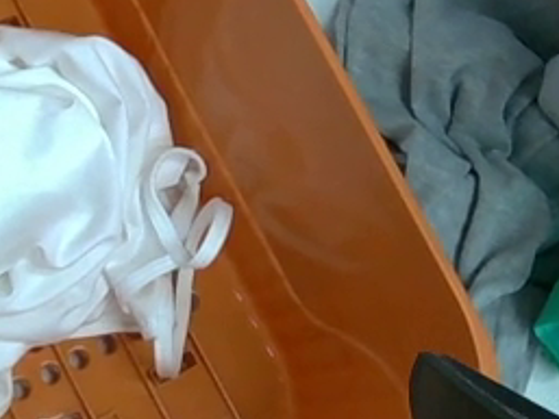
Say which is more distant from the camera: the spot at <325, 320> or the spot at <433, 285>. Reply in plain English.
I think the spot at <325, 320>.
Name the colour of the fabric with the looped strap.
The fabric is white.
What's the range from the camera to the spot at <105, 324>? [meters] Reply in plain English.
Somewhere near 0.397 m.
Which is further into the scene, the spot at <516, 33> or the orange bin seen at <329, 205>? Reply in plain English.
That's the spot at <516, 33>.
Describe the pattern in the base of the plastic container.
It has rows of small round holes and straight grooves.
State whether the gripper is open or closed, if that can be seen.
It can't be determined, because only a dark part at the bottom edge is visible.
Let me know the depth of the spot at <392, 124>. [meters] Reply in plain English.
It's about 0.505 m away.
